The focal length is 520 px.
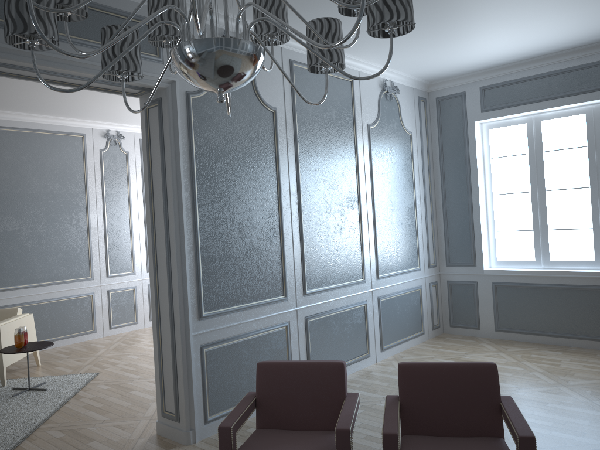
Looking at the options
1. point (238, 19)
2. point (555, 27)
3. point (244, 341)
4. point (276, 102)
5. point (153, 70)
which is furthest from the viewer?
point (555, 27)

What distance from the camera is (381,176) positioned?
493cm

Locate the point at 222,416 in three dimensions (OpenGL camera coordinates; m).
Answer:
(-0.50, -1.30, -3.37)

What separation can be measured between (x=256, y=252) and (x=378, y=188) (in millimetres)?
1677

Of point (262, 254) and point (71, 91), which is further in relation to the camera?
point (262, 254)

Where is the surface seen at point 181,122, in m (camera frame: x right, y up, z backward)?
(-0.74, 0.58, -3.24)

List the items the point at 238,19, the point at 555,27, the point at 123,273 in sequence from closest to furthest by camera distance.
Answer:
the point at 238,19, the point at 555,27, the point at 123,273

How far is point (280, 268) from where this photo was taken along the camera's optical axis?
384cm

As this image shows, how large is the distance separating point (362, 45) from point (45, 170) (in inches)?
161

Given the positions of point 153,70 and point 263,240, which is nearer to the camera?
point 153,70

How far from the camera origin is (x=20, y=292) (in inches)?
232

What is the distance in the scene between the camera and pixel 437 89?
223 inches

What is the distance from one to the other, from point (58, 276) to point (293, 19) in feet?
14.3

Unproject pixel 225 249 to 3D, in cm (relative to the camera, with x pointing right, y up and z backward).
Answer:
(-50, -22, -345)

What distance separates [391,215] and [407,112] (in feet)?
3.74

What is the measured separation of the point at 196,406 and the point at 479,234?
11.4 feet

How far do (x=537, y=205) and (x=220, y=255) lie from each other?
340 centimetres

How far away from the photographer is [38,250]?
6.06 metres

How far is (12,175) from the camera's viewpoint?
5.89 metres

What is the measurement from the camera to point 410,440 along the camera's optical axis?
2.26 m

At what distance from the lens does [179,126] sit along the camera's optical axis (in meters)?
3.22

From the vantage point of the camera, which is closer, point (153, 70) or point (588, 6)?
point (153, 70)

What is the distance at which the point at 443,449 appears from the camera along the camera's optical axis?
2146 mm
